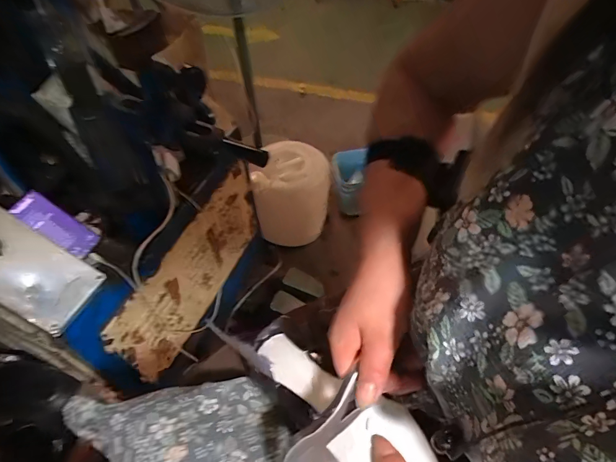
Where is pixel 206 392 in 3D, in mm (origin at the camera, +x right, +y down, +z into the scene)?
(-108, 172, 402)

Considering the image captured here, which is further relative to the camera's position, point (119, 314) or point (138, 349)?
point (138, 349)

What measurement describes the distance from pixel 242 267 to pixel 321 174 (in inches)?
17.92

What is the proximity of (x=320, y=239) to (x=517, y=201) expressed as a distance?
138.1 centimetres

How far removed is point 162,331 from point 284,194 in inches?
24.63

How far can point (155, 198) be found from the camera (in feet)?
3.027

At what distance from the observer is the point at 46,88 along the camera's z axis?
719 mm

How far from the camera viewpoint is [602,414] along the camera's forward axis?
0.148 meters

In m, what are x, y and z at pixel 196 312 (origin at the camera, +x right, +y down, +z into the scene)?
(-0.306, 0.223, 1.033)

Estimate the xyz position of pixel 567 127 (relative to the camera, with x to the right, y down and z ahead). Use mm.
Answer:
(122, -48, 177)

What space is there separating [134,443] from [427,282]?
321 millimetres

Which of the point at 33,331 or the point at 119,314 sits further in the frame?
the point at 119,314

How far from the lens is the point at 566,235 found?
0.172 meters

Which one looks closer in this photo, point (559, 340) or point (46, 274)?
point (559, 340)

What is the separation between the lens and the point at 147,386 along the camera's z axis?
91.4 centimetres

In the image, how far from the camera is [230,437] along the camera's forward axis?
0.368 m

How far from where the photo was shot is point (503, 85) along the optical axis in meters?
0.416

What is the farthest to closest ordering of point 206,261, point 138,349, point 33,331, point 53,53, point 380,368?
1. point 206,261
2. point 138,349
3. point 33,331
4. point 53,53
5. point 380,368

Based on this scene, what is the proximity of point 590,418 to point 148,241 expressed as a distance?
767 mm

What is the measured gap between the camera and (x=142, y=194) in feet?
2.940

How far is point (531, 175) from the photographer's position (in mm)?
188

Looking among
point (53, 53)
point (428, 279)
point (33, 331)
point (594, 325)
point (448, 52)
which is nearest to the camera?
point (594, 325)

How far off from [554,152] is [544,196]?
2.1 cm
